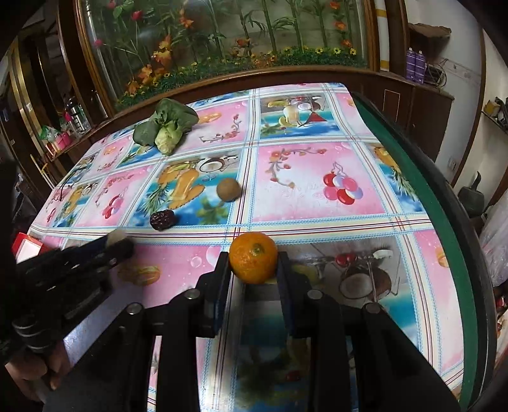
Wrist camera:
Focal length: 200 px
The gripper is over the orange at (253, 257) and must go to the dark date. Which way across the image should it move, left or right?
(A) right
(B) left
B
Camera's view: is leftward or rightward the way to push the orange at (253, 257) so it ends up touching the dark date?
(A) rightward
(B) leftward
B
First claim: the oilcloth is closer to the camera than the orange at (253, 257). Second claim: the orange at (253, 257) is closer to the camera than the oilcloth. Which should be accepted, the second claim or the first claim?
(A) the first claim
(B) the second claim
B
